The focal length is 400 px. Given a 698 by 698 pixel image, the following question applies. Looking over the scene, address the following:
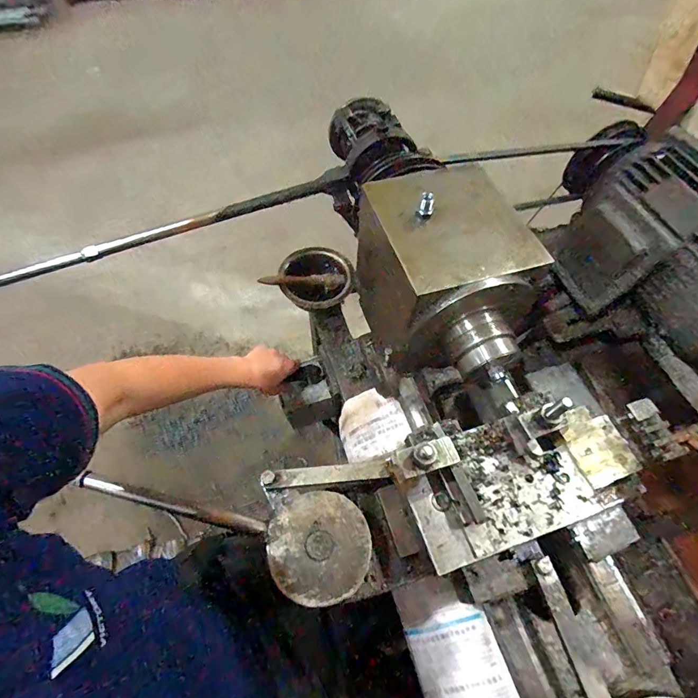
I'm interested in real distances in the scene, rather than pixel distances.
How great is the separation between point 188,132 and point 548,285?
1.729ft

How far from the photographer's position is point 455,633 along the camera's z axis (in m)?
0.47

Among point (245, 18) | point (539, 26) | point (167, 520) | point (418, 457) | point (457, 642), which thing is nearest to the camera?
point (245, 18)

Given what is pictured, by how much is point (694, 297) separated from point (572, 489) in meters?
0.34

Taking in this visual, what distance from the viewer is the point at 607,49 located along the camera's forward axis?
0.65 meters

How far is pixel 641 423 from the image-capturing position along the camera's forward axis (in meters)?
0.45

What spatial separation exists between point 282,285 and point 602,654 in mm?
632

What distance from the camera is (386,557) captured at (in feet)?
1.31

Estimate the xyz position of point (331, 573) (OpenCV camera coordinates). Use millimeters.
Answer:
(-16, 210, 371)

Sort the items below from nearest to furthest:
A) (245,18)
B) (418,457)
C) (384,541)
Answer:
(245,18), (418,457), (384,541)

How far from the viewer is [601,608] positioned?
41.4cm

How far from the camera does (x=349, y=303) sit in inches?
28.82

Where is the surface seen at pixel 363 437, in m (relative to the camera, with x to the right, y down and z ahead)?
(0.023, 0.137, 0.618)

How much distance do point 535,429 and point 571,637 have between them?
0.19 metres

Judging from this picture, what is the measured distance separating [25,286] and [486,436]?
2.101 ft

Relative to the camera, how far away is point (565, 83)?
0.70m

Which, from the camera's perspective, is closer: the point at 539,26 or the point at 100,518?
the point at 100,518

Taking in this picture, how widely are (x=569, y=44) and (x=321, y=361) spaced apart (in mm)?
667

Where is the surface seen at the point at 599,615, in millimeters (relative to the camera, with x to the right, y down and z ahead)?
(262, 277, 412)

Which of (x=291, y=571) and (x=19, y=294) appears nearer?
(x=291, y=571)

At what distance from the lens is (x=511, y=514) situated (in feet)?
1.23

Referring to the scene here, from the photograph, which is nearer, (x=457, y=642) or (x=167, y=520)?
(x=457, y=642)

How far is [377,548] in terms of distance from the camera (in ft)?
1.33
